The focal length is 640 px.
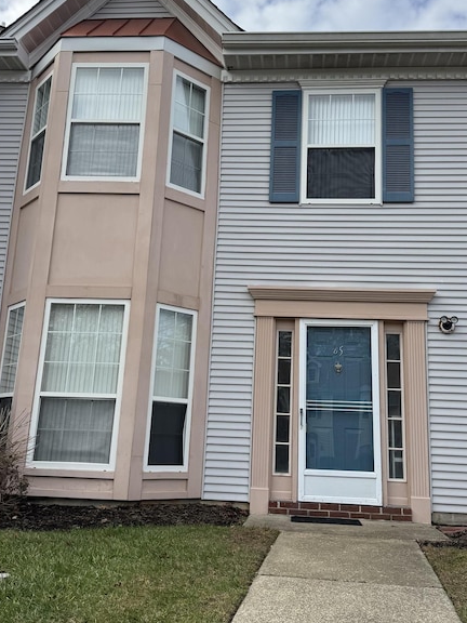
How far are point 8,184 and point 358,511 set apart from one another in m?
5.95

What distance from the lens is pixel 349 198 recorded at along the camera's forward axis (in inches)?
312

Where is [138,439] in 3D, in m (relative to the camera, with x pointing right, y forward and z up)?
(-1.03, 7.05, -1.39)

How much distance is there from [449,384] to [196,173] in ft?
13.1

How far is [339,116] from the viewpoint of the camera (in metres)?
8.17

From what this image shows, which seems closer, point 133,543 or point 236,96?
point 133,543

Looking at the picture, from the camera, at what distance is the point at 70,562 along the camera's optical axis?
4.56 m

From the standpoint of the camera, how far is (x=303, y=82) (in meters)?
8.25

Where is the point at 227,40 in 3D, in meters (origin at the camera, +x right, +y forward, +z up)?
(-0.08, 8.00, 3.44)

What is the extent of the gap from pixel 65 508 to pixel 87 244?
2.95 m

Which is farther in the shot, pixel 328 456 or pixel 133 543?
pixel 328 456

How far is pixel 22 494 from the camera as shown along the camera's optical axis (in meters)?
6.80

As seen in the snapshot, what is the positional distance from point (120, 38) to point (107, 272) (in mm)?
3033

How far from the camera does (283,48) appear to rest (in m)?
8.00

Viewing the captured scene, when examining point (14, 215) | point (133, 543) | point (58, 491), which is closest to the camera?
point (133, 543)

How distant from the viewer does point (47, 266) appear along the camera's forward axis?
7509 millimetres

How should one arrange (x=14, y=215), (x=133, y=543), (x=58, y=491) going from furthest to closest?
(x=14, y=215)
(x=58, y=491)
(x=133, y=543)

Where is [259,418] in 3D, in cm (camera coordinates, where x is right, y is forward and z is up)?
(31, 743, -123)

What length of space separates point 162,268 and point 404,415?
3244 mm

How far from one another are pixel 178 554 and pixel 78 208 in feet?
14.3

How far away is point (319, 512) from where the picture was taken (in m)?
7.10

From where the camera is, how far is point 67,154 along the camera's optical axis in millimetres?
7836

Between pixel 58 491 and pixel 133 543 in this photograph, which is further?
pixel 58 491
